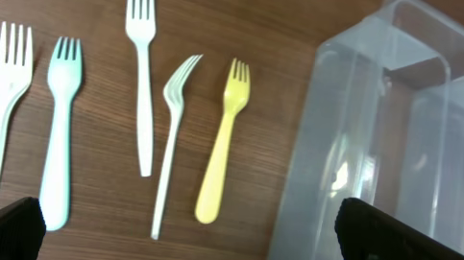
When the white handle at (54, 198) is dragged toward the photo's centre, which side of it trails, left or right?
Left.
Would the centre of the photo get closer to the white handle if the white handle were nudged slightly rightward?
Yes.
